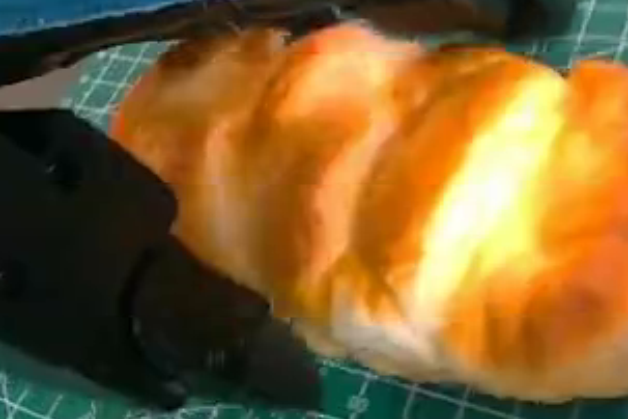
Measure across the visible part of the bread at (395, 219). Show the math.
Physical size: about 5.6 cm
Edge pixels: (374, 369), (421, 43)
Apparent size = sqrt((421 - 374)^2 + (369 - 43)^2) = 329 px
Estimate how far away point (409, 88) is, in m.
0.136
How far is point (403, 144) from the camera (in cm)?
13.0
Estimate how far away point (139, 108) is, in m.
0.153
